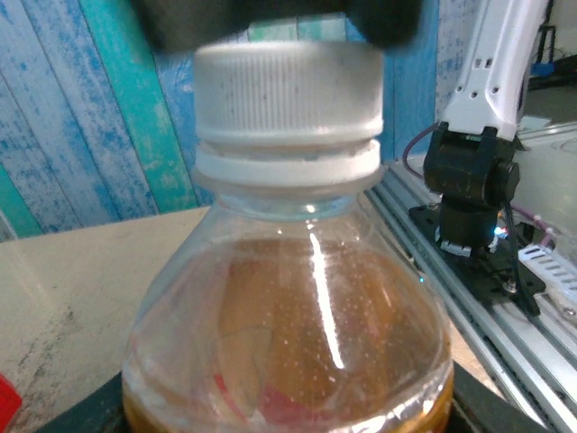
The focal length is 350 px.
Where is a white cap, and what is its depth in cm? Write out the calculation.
Pixel: (269, 98)
Endpoints: (288, 43), (291, 186)
Size in the image = √((291 - 288)² + (186 - 43)²) = 143 px
Physical size ≈ 1.6 cm
Depth = focal length · physical size / size in the image = 350 · 1.6 / 143 = 3.9 cm
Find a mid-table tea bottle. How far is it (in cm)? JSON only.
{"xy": [287, 320], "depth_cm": 5.9}
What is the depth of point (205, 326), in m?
0.061
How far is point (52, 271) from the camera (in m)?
0.526
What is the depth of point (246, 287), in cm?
6.2
